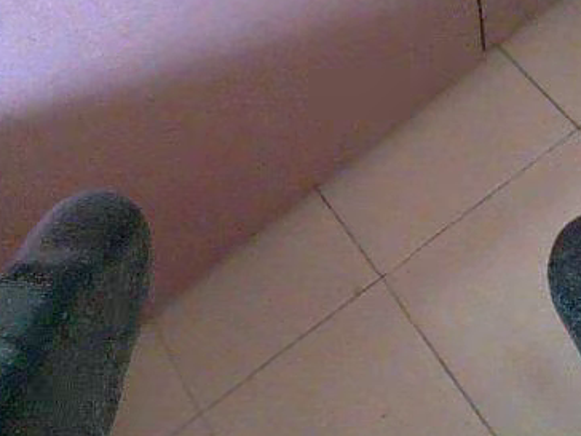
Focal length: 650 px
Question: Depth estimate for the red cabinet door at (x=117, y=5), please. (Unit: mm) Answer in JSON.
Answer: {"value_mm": 411}

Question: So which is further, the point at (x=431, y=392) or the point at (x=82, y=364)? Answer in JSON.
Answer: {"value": "point at (x=431, y=392)"}

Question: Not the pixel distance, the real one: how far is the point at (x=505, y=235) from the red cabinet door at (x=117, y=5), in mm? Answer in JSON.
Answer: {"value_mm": 516}

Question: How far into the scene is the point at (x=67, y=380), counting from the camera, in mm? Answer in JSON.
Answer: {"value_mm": 72}

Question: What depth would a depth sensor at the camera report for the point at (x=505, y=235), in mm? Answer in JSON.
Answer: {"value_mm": 742}

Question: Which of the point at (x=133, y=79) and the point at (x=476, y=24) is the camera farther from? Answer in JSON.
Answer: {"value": "point at (x=476, y=24)"}

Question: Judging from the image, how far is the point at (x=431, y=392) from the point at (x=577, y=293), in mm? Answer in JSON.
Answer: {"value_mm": 682}

